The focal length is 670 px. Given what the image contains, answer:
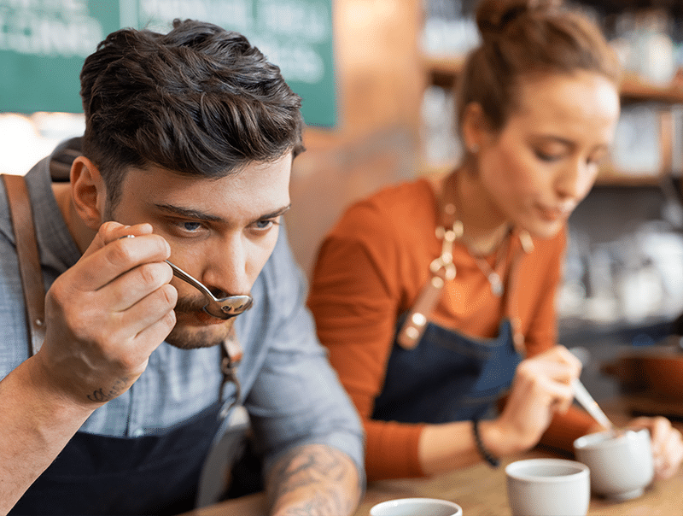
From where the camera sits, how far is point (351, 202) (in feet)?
6.92

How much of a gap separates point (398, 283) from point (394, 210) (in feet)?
0.52

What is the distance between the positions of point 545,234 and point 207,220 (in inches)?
32.9

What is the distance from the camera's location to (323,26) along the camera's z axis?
2.04 metres

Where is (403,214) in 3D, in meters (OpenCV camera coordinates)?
(0.13, -0.09, 1.43)

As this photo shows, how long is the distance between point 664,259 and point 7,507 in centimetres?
328

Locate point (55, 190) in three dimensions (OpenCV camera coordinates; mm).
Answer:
(-435, -104, 1023)

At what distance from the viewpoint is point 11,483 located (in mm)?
712

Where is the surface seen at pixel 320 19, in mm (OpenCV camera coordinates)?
(-63, -722, 2029)

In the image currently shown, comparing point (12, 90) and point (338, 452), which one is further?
point (12, 90)

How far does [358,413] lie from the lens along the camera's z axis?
132cm

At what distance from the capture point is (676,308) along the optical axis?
126 inches

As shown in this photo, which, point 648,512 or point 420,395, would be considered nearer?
point 648,512

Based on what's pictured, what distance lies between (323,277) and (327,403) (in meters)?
0.31

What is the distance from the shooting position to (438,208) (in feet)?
4.92

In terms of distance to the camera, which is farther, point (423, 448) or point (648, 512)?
point (423, 448)

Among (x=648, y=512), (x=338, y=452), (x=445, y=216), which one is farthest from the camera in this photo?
(x=445, y=216)

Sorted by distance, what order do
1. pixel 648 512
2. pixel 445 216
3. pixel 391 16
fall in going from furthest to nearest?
1. pixel 391 16
2. pixel 445 216
3. pixel 648 512

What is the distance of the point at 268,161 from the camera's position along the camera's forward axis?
0.82m

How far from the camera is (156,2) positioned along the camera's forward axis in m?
1.72

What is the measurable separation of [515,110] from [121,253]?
37.9 inches

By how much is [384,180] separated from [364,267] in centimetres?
85

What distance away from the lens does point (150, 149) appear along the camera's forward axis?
757 millimetres
